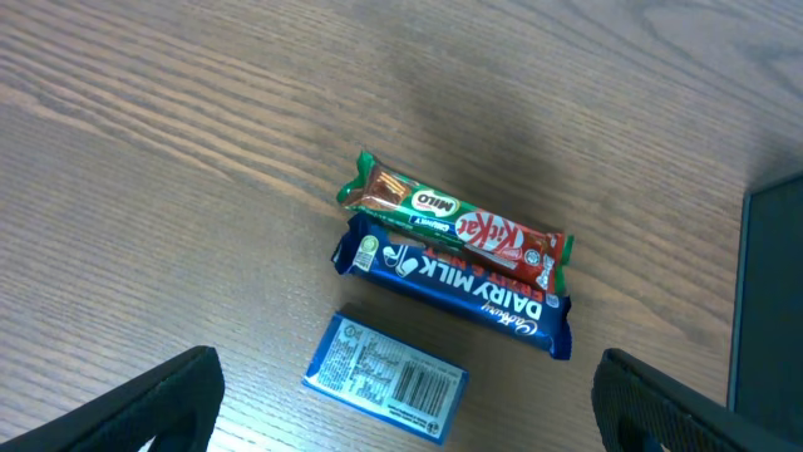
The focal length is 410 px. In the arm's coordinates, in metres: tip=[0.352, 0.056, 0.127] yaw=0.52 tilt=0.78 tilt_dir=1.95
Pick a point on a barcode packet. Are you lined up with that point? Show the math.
Barcode packet: pixel (374, 372)
Spot straight below the gripper: (370, 364)
Offset right in the picture ≈ 0.002 m
Offset up in the picture ≈ -0.003 m
Picture right, in the arm's axes = (cos(yaw), sin(yaw)) = (cos(0.52), sin(0.52)) = (0.868, 0.497)
Picture up, in the arm's axes = (-sin(yaw), cos(yaw)) = (-0.497, 0.868)
Move = offset right * picture right + offset up * picture up = 0.002 * (0.868, 0.497) + (-0.003) * (-0.497, 0.868) = (0.003, -0.002) m
New position = tip + move = (0.352, 0.056) + (0.003, -0.002) = (0.355, 0.054) m
Distance to move = sqrt(0.003^2 + (-0.002)^2) = 0.004 m
Lined up (within 0.02 m)? 0.004 < 0.02, so yes
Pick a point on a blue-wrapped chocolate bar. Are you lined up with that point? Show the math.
Blue-wrapped chocolate bar: pixel (378, 255)
Spot straight below the gripper: (370, 364)
Offset right in the picture ≈ 0.003 m
Offset up in the picture ≈ 0.057 m
Picture right, in the arm's axes = (cos(yaw), sin(yaw)) = (cos(0.52), sin(0.52)) = (0.868, 0.497)
Picture up, in the arm's axes = (-sin(yaw), cos(yaw)) = (-0.497, 0.868)
Move = offset right * picture right + offset up * picture up = 0.003 * (0.868, 0.497) + 0.057 * (-0.497, 0.868) = (-0.026, 0.051) m
New position = tip + move = (0.352, 0.056) + (-0.026, 0.051) = (0.326, 0.107) m
Distance to move = sqrt((-0.026)^2 + 0.051^2) = 0.057 m
Lined up (within 0.02 m)? 0.057 >= 0.02, so no
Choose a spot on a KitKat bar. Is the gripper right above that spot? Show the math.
KitKat bar: pixel (525, 252)
Spot straight below the gripper: (370, 364)
Offset right in the picture ≈ 0.086 m
Offset up in the picture ≈ 0.061 m
Picture right, in the arm's axes = (cos(yaw), sin(yaw)) = (cos(0.52), sin(0.52)) = (0.868, 0.497)
Picture up, in the arm's axes = (-sin(yaw), cos(yaw)) = (-0.497, 0.868)
Move = offset right * picture right + offset up * picture up = 0.086 * (0.868, 0.497) + 0.061 * (-0.497, 0.868) = (0.044, 0.096) m
New position = tip + move = (0.352, 0.056) + (0.044, 0.096) = (0.396, 0.152) m
Distance to move = sqrt(0.044^2 + 0.096^2) = 0.106 m
Lined up (within 0.02 m)? 0.106 >= 0.02, so no
